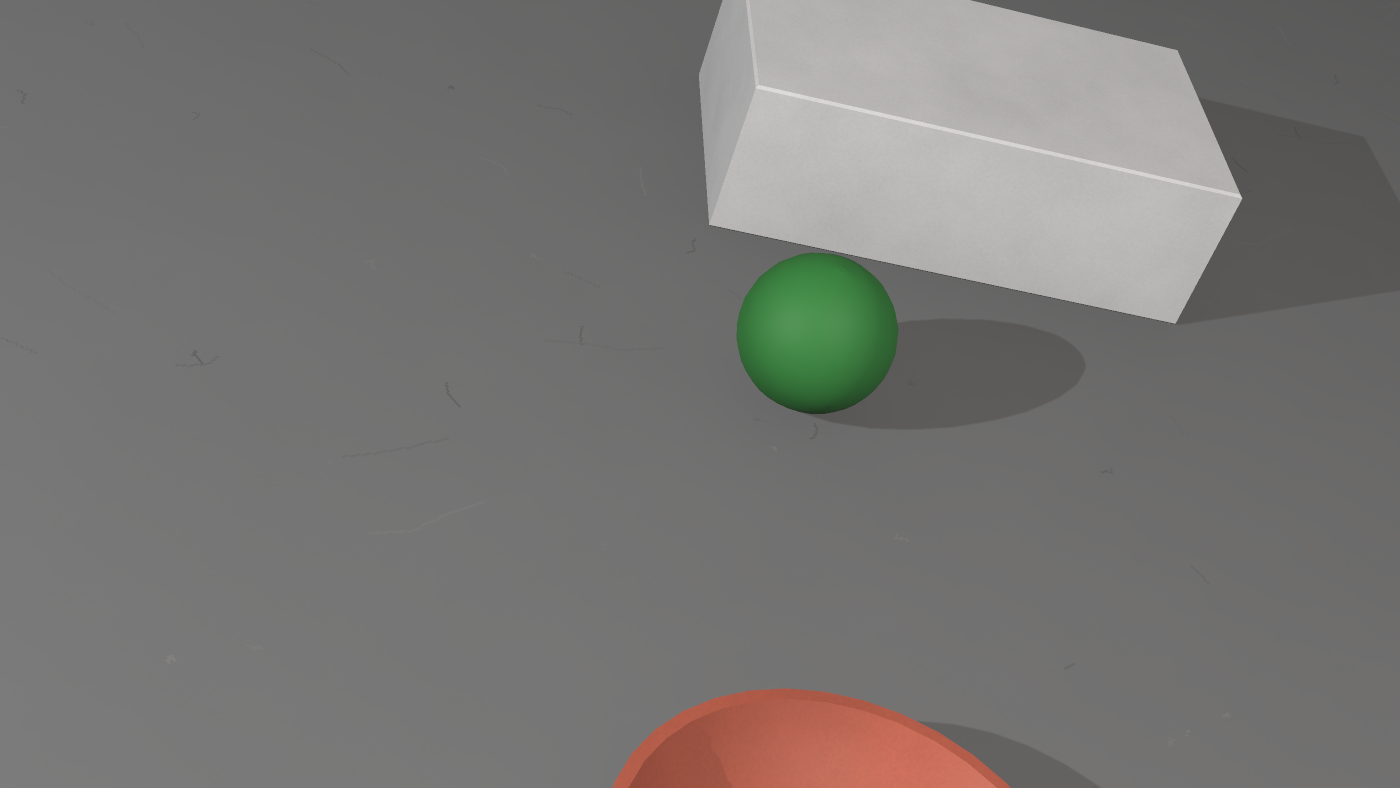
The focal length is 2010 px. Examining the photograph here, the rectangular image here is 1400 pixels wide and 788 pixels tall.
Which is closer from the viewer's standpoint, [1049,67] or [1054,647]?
[1054,647]

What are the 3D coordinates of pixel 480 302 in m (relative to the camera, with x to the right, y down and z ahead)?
(-0.059, -0.025, 0.540)

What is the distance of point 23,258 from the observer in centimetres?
50.3

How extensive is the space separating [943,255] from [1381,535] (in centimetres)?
15.0

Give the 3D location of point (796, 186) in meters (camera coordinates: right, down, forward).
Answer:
(0.028, -0.061, 0.591)

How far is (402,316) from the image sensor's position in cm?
52.7

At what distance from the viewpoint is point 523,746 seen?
427 millimetres

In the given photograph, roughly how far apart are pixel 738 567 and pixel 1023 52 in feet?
0.747

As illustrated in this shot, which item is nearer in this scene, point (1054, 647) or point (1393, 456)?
point (1054, 647)

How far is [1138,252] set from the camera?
611 mm

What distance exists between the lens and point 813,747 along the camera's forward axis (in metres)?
0.433

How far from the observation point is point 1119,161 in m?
0.595

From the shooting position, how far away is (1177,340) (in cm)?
62.3

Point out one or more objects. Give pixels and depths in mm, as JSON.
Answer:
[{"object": "box", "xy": [966, 147], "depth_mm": 585}]

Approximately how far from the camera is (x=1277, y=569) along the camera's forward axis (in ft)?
1.795

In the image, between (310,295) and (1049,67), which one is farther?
(1049,67)

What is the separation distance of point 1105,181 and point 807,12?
10.4 cm

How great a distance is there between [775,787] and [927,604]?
0.281 feet
